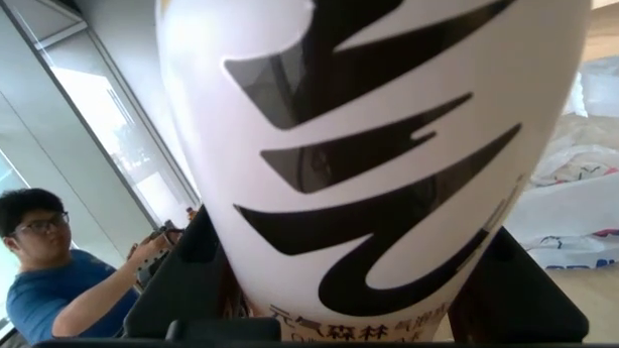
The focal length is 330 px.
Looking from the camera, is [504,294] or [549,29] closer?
[549,29]

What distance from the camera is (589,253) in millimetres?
278

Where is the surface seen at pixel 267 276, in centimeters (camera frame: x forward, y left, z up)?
(6.9, 0.9, -2.2)

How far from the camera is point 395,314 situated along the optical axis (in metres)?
0.07

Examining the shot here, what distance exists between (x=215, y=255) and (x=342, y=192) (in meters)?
0.05

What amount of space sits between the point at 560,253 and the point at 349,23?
340 millimetres

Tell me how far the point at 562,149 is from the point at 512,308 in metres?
0.50

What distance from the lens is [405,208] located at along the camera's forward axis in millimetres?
55

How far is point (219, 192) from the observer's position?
61 mm

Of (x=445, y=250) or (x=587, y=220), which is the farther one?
(x=587, y=220)

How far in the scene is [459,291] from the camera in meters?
0.08

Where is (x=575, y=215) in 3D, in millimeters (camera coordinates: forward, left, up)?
(283, -230, -36)

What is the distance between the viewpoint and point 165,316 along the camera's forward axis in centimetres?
6.8

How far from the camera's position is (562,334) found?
6.3cm

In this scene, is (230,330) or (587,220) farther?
(587,220)

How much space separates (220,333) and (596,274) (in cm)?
34.9

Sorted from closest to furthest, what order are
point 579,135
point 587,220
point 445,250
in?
1. point 445,250
2. point 587,220
3. point 579,135

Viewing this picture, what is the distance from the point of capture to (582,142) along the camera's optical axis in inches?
16.86

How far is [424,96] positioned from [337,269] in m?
0.04

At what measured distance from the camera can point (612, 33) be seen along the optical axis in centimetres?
57.9

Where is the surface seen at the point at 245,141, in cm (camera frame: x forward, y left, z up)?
(5.2, 1.0, 0.5)

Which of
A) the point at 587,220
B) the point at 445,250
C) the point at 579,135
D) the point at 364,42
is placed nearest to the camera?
the point at 364,42

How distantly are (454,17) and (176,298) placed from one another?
0.07 metres
